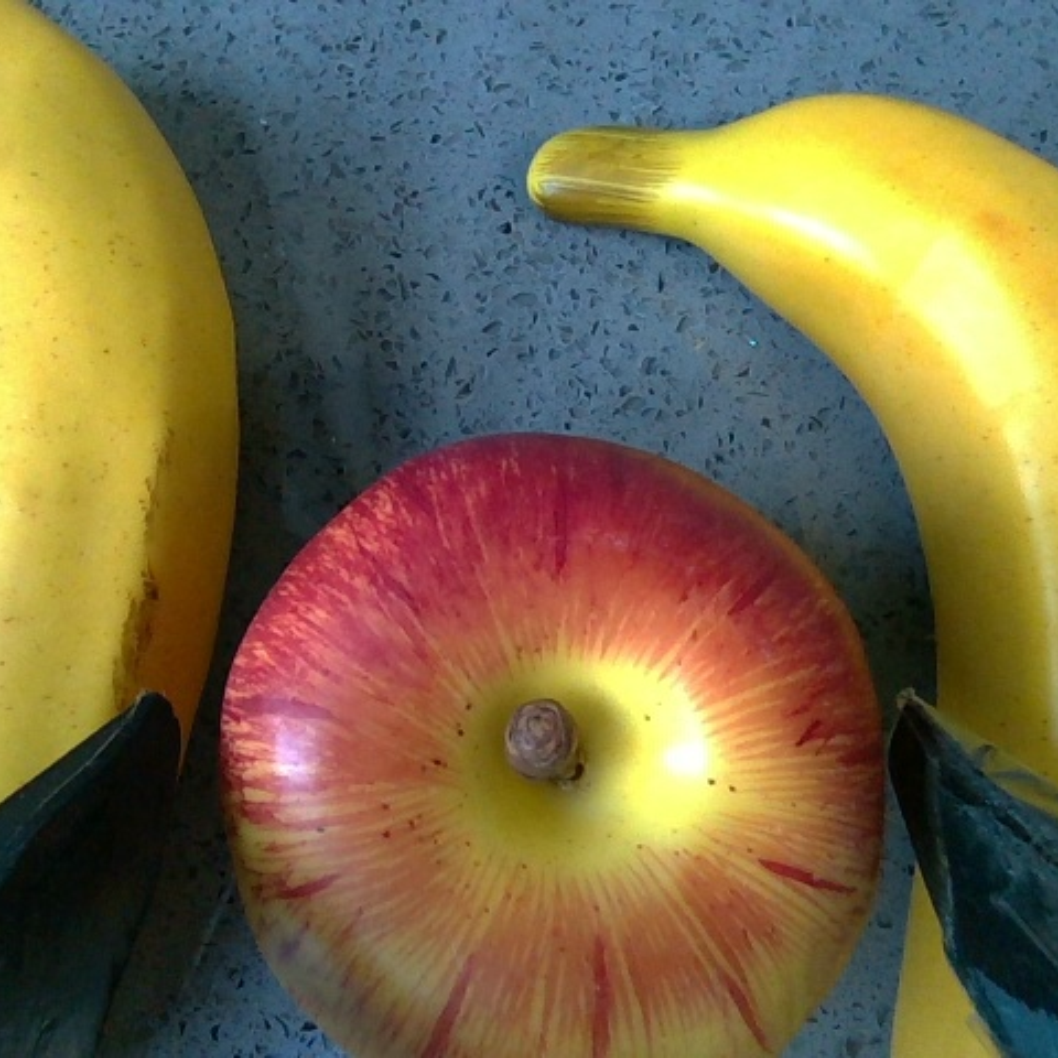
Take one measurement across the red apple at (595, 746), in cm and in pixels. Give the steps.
Physical size ≈ 6.3 cm
Endpoints: (223, 746), (880, 746)
Size in pixels = 880 - 223 = 657 px
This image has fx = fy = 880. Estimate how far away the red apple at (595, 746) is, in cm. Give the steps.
Distance from the camera = focal length × physical size / size in pixels = 880 × 6.3 / 657 = 8.4 cm
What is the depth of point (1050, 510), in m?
0.113
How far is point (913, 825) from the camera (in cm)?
9.5
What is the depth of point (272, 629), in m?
0.088
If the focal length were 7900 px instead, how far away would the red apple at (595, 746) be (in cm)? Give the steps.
Distance from the camera = focal length × physical size / size in pixels = 7900 × 6.3 / 657 = 75.8 cm
